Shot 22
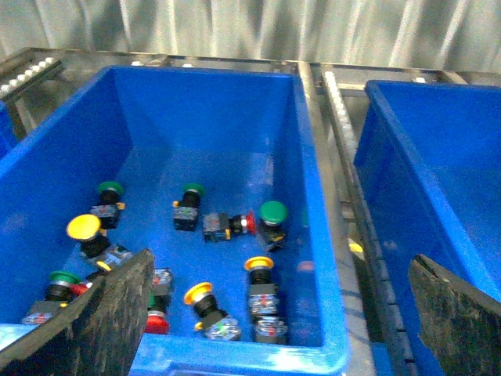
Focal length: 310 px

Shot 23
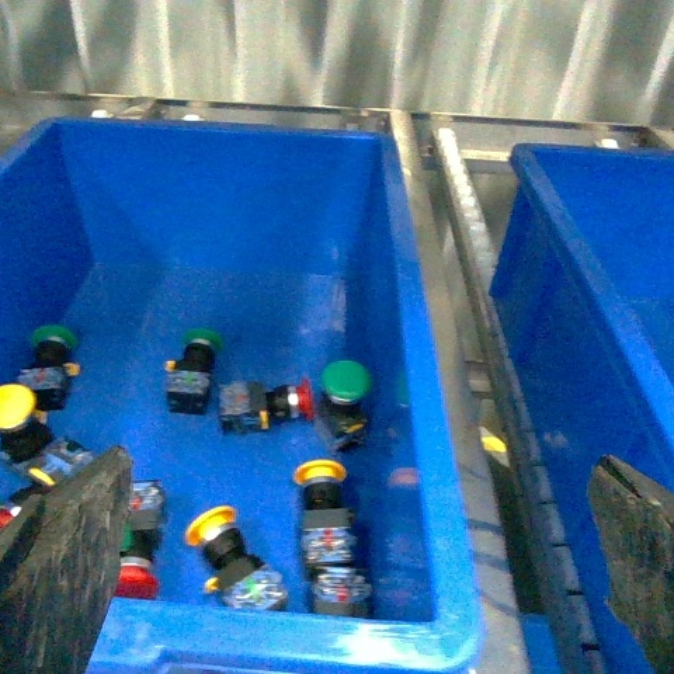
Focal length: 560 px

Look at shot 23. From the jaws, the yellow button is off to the left as seen in the photo.
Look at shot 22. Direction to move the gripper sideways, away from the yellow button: right.
